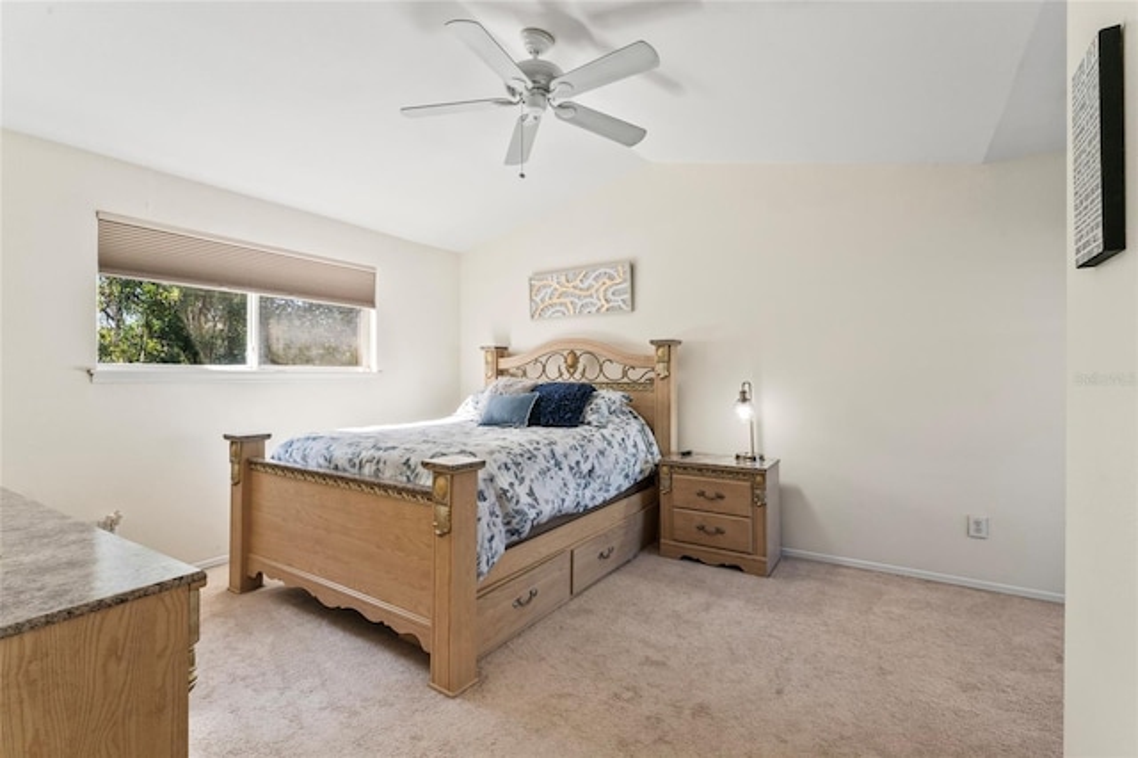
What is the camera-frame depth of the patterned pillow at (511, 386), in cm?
397.7
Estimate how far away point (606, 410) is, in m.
3.777
